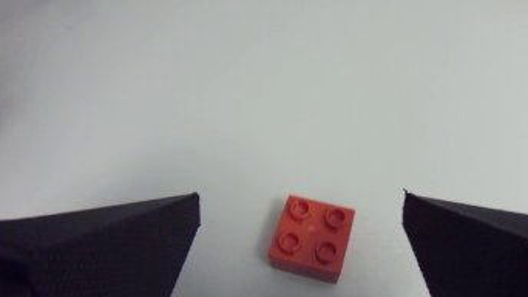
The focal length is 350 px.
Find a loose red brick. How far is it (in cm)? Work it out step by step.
Location: (312, 235)
Edge pixels: (274, 229), (346, 247)
Size in the image = sqrt((346 - 274)^2 + (247 - 229)^2) = 74 px
True size: about 3.2 cm
Depth = focal length * true size / size in the image = 350 * 3.2 / 74 = 15.1 cm
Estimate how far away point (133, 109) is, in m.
0.219
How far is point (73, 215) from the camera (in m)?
0.065
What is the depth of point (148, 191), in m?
0.178
